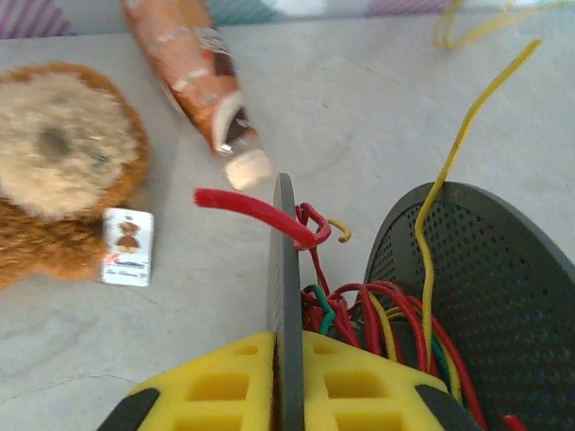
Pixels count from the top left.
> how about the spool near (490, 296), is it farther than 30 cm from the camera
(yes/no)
no
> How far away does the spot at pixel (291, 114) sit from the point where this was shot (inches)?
Somewhere near 11.7 in.
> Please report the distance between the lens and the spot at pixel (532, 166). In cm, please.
Estimated at 30.6 cm.
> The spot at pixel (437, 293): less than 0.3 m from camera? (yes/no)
yes
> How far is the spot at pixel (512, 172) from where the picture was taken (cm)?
About 30.3 cm.
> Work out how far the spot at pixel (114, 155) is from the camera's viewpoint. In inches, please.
Looks like 8.1 in.
